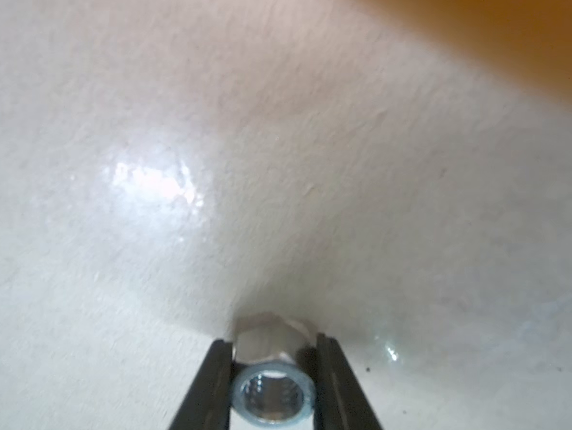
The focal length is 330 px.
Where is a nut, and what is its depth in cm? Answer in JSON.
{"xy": [274, 347], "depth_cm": 8.7}
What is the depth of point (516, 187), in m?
0.083
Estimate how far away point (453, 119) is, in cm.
7.9
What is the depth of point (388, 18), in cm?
7.2
